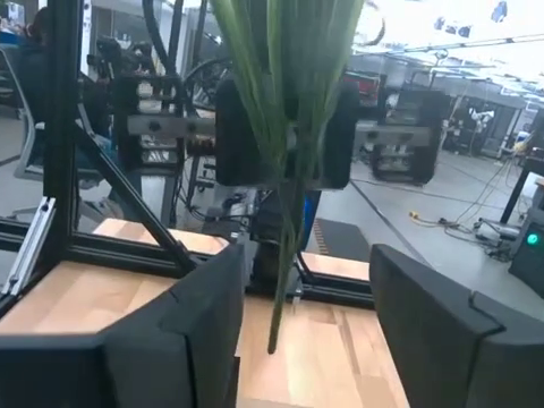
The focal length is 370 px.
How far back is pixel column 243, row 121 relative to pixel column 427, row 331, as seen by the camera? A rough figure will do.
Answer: 0.12 m
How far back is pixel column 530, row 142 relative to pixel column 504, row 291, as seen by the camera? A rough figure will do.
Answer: 0.78 m
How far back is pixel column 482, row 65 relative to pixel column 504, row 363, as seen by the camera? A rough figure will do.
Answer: 4.35 m
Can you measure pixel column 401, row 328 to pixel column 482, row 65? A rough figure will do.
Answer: 5.30 m
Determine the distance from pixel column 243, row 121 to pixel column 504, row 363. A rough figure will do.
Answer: 0.16 m
